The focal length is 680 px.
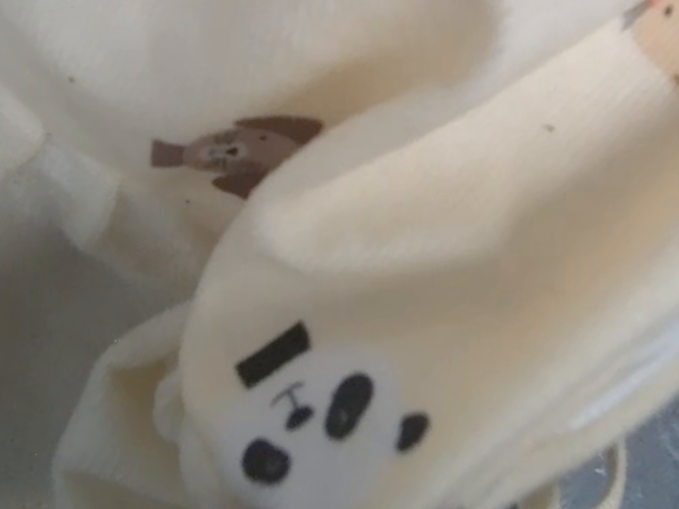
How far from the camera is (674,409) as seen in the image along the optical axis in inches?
8.33

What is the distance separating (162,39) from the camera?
0.325 feet

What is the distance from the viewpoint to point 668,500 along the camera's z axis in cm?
20.8

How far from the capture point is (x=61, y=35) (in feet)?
0.35

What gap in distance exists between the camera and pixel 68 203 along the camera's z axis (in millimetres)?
152

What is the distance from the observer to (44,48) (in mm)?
113

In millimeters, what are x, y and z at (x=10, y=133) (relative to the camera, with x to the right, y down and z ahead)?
(-71, -25, 145)

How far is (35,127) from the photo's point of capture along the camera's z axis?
5.78 inches

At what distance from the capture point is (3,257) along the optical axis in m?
0.15

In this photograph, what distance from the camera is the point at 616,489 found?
193 millimetres
